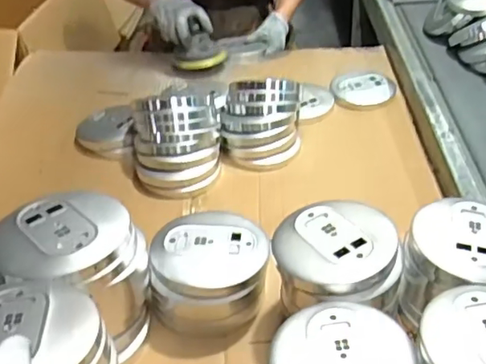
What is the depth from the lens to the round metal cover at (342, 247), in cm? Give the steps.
Edges: (272, 247), (398, 247)
Actual size parallel to the image plane ≈ 13.8 cm
Apparent size = 398 − 272 = 126 px
Focal length ≈ 560 px
Depth = focal length × actual size ÷ apparent size = 560 × 13.8 ÷ 126 = 61.3 cm
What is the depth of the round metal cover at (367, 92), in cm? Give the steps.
Edges: (330, 91), (396, 87)
Actual size parallel to the image plane ≈ 12.8 cm
Apparent size = √((396 − 330)² + (91 − 87)²) = 66 px
Depth = focal length × actual size ÷ apparent size = 560 × 12.8 ÷ 66 = 108.6 cm
